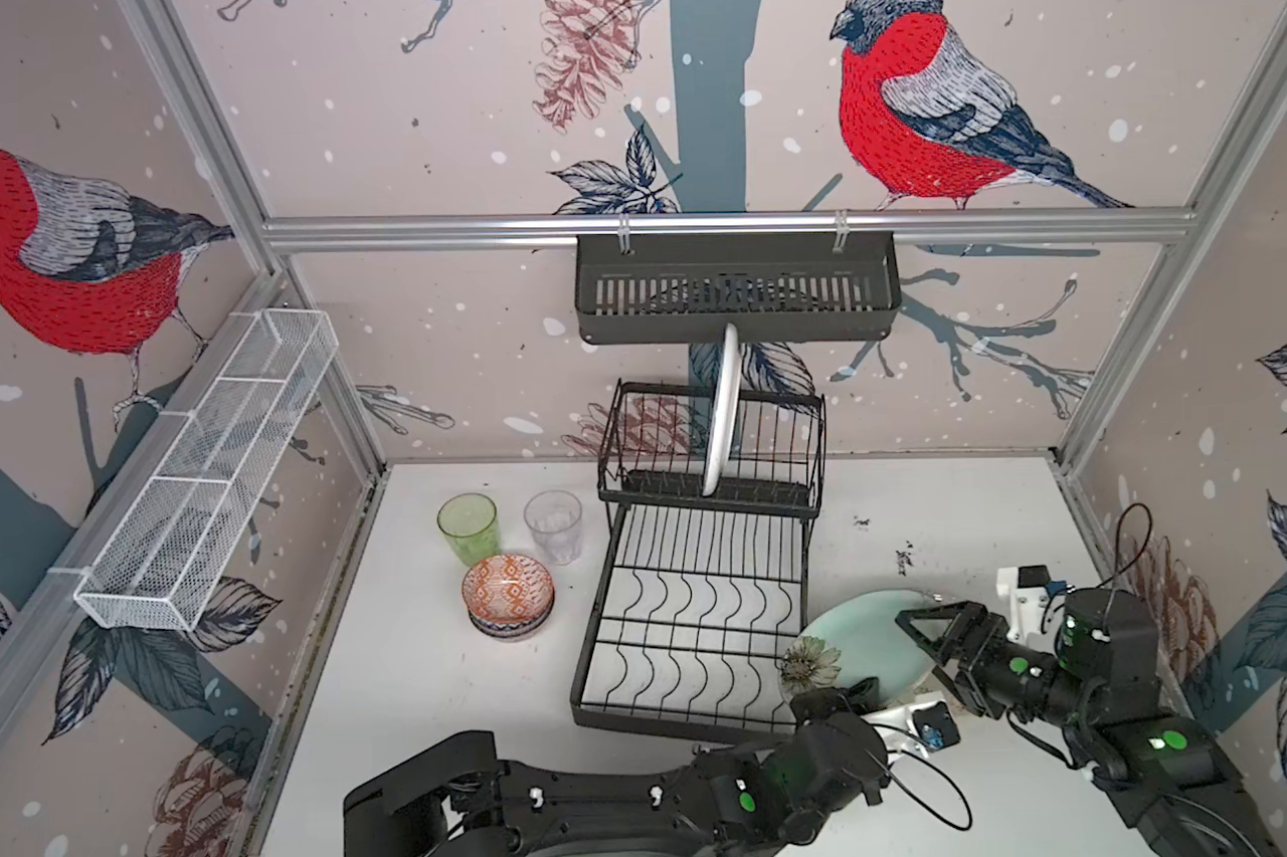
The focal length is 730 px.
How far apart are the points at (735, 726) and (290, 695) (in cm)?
62.2
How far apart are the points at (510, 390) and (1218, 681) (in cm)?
107.2
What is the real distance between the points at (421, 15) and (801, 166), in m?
0.461
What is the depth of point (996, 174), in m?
0.929
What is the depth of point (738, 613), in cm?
101.6
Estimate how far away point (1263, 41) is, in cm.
80.3
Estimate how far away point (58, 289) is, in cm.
67.9
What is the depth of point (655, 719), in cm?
91.2
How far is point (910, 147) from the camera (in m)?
0.901
